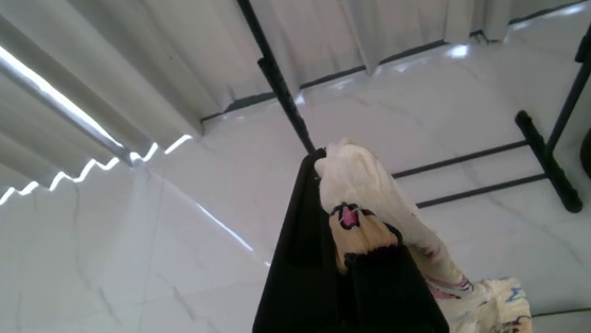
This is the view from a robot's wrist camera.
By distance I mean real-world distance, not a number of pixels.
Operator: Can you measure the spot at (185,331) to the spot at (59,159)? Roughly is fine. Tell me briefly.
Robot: That's roughly 122 cm.
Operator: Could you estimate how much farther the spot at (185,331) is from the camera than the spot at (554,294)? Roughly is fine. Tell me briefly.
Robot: About 30 cm further away.
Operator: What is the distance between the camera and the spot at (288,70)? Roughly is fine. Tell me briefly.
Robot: Around 160 cm.
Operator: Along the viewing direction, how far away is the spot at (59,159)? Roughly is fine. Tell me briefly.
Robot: It's roughly 183 cm from the lens.
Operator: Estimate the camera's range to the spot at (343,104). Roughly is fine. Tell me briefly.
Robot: I'd say 159 cm.
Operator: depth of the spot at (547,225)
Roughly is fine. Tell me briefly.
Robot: Its depth is about 105 cm.
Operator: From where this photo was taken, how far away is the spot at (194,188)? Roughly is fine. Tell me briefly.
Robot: Maybe 163 cm.
